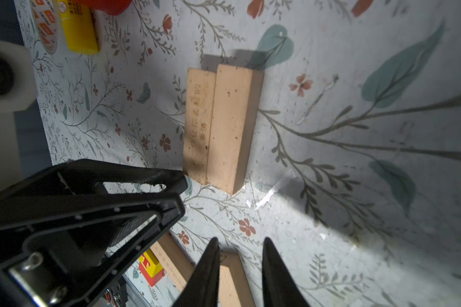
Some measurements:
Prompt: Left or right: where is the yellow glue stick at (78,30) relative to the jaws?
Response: left

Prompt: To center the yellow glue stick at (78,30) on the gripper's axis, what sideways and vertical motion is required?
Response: left by 165 millimetres, up by 108 millimetres

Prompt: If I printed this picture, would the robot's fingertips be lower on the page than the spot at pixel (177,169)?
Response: yes

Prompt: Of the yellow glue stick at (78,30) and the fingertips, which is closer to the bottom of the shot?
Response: the fingertips

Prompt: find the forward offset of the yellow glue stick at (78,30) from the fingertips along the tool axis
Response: 153 millimetres

